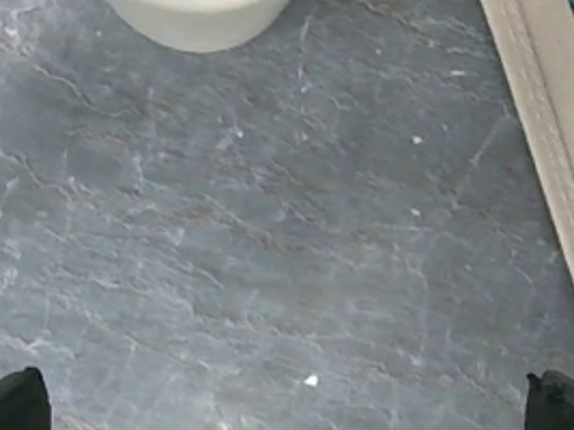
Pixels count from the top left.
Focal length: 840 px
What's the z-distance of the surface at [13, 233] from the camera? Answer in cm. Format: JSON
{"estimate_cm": 29.6}
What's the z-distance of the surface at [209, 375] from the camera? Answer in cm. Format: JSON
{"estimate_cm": 30.8}
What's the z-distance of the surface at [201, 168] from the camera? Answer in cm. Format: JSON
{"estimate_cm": 30.0}
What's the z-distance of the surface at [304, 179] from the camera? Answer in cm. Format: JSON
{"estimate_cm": 30.4}
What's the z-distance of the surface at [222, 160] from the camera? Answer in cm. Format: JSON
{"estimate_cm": 30.1}
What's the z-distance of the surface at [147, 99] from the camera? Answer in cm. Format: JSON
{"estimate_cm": 29.6}
